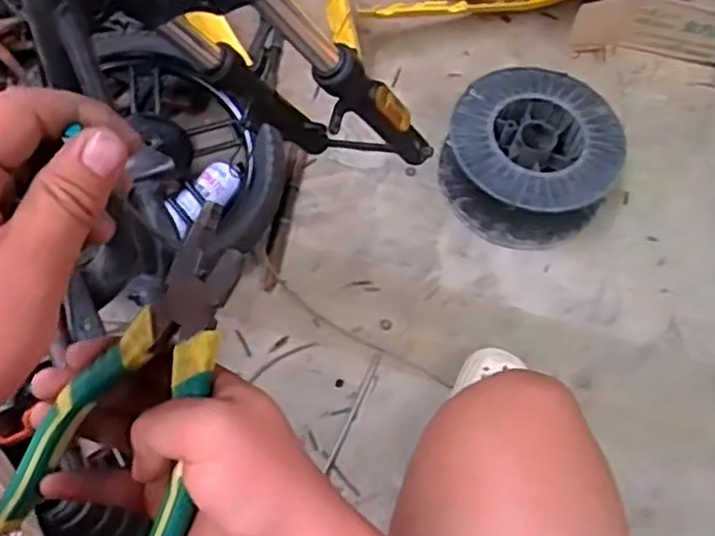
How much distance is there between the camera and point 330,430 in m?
1.039

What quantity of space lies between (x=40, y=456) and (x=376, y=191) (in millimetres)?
908

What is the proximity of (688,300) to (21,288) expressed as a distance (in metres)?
1.113

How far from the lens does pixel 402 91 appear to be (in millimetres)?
1344

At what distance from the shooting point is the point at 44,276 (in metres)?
0.240

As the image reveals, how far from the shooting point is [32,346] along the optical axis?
0.791 ft

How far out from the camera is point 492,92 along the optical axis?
1.171 m

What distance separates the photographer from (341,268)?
1.157 metres

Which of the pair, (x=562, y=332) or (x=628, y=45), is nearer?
(x=562, y=332)

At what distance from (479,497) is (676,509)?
753mm

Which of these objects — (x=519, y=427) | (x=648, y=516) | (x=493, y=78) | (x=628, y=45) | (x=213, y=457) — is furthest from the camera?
(x=628, y=45)

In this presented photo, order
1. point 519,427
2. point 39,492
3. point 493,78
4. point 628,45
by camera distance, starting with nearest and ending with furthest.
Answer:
point 39,492 → point 519,427 → point 493,78 → point 628,45

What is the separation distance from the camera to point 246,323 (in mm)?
1090

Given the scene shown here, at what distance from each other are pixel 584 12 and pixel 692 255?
49.7 centimetres

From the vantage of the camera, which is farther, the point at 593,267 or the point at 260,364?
the point at 593,267

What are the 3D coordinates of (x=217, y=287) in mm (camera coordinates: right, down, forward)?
(-68, 9, 352)

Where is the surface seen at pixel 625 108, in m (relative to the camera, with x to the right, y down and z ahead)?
(0.496, -0.296, 1.354)

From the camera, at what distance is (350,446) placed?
1.026 metres

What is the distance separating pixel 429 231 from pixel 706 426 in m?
0.505

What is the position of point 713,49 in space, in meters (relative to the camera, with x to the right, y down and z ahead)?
(0.658, -0.405, 1.351)

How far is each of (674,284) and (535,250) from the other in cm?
22.3

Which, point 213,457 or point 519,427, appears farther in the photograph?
point 519,427

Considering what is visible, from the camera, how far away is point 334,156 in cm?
125.0
